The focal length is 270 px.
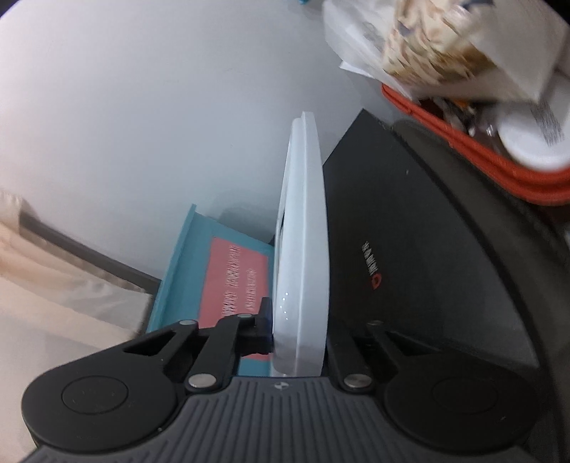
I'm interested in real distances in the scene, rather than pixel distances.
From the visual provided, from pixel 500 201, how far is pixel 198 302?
11.49 inches

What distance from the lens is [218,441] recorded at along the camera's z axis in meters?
0.04

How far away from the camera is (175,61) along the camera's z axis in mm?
260

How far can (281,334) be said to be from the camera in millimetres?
87

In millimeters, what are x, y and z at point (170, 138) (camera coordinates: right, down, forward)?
(-161, -149, 337)

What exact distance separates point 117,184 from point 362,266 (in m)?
0.41

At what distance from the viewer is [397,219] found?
0.657 ft

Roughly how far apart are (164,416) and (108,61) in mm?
408

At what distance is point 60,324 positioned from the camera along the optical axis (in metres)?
0.32

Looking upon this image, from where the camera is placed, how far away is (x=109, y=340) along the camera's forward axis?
0.35 m

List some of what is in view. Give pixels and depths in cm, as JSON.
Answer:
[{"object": "paper bag", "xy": [445, 46], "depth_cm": 6.0}, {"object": "orange tray", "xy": [473, 142], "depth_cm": 9.7}, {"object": "black box", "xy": [409, 249], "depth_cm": 17.8}]

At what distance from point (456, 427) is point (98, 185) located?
1.710 ft

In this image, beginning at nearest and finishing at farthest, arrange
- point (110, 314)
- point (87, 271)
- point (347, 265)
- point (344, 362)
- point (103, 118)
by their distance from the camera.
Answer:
point (344, 362), point (347, 265), point (103, 118), point (110, 314), point (87, 271)

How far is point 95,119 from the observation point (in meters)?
0.30

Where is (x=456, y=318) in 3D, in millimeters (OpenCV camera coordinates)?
(100, 44, 123)

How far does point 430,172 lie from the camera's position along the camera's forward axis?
19.0 centimetres

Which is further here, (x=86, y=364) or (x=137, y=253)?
(x=137, y=253)

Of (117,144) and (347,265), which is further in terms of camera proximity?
(117,144)
